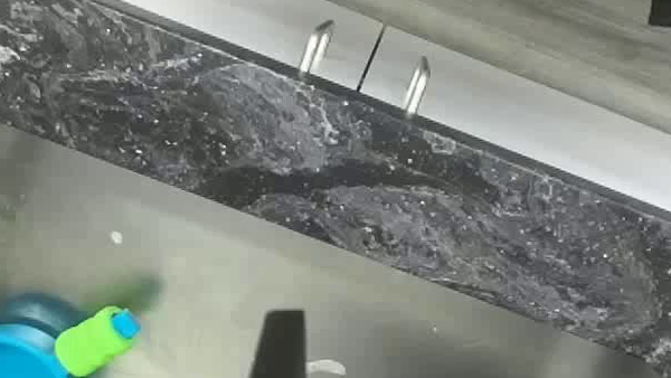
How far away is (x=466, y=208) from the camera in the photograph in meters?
0.48

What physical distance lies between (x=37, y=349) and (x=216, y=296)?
0.482ft

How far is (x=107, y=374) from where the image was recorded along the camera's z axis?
706 mm

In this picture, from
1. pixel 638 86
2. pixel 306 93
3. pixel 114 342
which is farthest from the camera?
pixel 638 86

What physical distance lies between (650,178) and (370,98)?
0.700 ft

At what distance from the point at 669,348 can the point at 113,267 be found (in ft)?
1.41

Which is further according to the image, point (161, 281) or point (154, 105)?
point (161, 281)

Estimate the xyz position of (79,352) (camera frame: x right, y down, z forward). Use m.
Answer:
(-0.202, 0.131, 0.656)

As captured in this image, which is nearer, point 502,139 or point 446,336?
point 502,139

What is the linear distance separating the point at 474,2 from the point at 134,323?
81.0 centimetres

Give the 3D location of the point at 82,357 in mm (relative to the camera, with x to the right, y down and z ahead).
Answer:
(-200, 134, 656)

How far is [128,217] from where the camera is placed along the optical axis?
66.4cm

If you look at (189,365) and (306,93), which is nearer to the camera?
(306,93)

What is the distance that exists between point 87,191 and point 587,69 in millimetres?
864

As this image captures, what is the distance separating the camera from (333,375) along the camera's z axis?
0.69 metres

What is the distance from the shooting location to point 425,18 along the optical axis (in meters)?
1.27

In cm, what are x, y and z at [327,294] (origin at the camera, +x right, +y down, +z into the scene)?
(-0.6, 8.6, 66.5)

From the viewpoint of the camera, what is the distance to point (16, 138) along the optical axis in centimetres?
65.2

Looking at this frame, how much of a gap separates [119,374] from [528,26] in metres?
0.84

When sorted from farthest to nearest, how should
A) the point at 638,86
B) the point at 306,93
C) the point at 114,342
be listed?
the point at 638,86
the point at 114,342
the point at 306,93

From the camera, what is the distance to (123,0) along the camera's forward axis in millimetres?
490

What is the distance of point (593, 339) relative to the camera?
498 mm

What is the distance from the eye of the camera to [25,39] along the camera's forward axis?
0.49m
